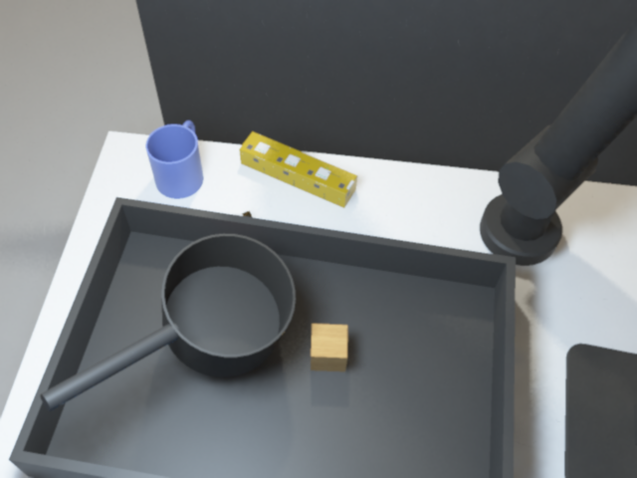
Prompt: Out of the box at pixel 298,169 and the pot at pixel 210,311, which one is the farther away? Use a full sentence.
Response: Between the box at pixel 298,169 and the pot at pixel 210,311, the more distant from the lens is the box.

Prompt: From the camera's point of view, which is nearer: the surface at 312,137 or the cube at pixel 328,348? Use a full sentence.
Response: Looking at the surface at 312,137 and the cube at pixel 328,348, the camera sits closer to the cube at pixel 328,348.

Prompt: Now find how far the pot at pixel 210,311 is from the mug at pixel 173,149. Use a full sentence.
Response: distance from the mug at pixel 173,149 to the pot at pixel 210,311 is roughly 12.9 inches

